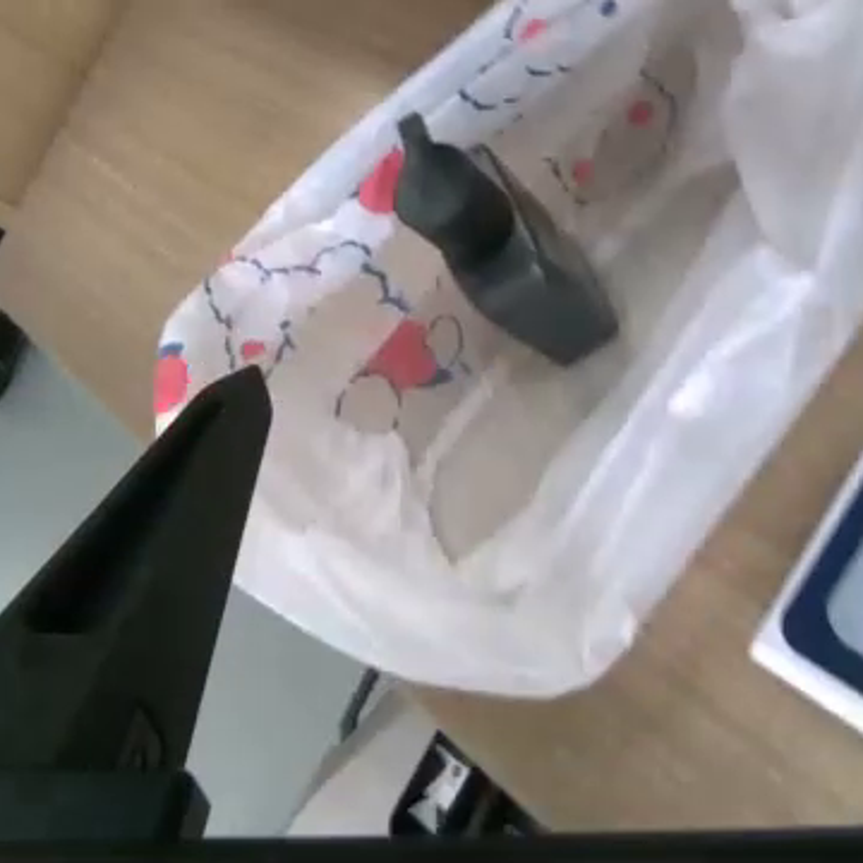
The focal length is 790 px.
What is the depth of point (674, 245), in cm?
35.9
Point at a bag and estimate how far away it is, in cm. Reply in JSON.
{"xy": [495, 492], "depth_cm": 37.7}
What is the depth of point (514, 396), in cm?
38.3
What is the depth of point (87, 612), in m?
0.08
